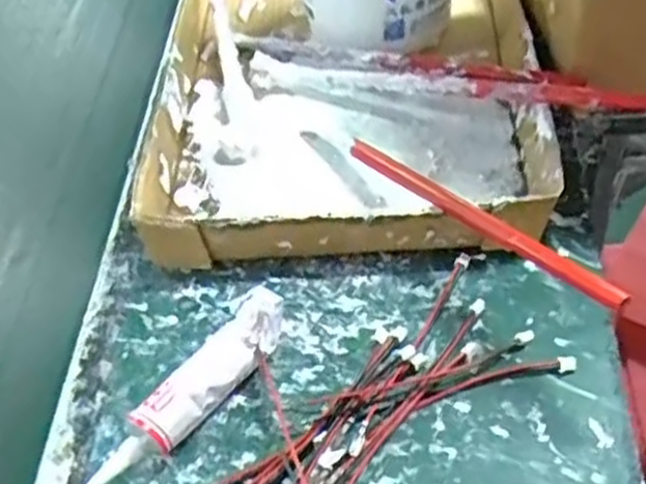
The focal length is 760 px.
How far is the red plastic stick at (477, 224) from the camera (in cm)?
38.5
